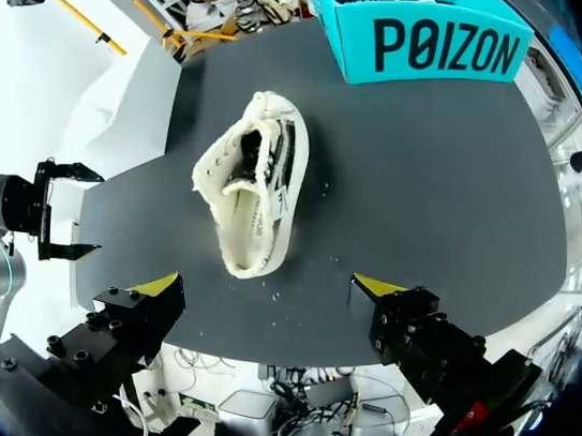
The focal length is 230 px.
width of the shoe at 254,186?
~0.135 m
